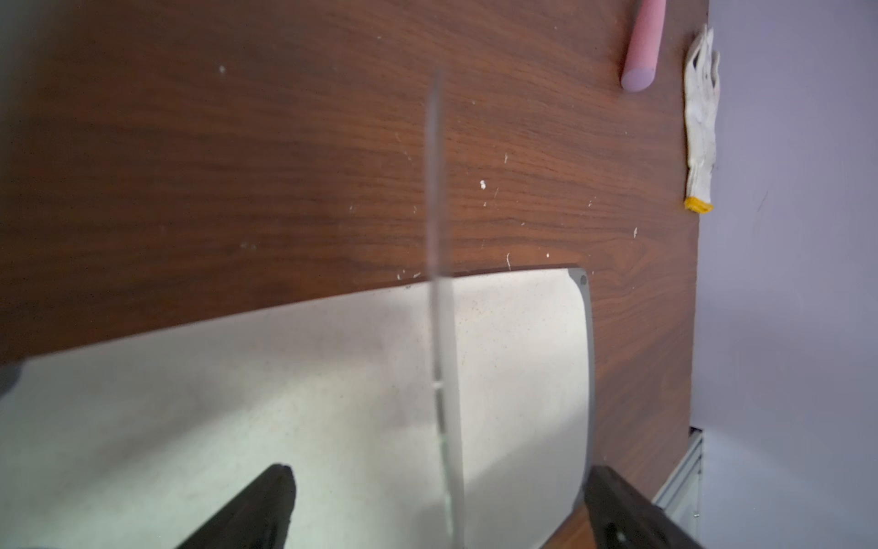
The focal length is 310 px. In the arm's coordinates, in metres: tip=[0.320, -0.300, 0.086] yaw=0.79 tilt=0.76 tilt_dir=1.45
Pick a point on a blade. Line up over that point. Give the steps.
Blade: pixel (440, 271)
Where the gripper would land: (358, 402)
Error right in the picture ≈ 0.048 m
Error up in the picture ≈ 0.058 m
Picture right, in the arm's axes = (cos(yaw), sin(yaw)) = (cos(0.79), sin(0.79)) = (0.704, 0.710)
Picture up, in the arm's axes = (-sin(yaw), cos(yaw)) = (-0.710, 0.704)
Move = error right × picture right + error up × picture up = 0.048 × (0.704, 0.710) + 0.058 × (-0.710, 0.704) = (-0.007, 0.075) m
Target = tip + move = (0.320, -0.300) + (-0.007, 0.075) = (0.313, -0.225) m
Length of the move = √((-0.007)² + 0.075²) = 0.075 m
Lined up before moving (within 0.02 m)? 0.075 ≥ 0.02, so no
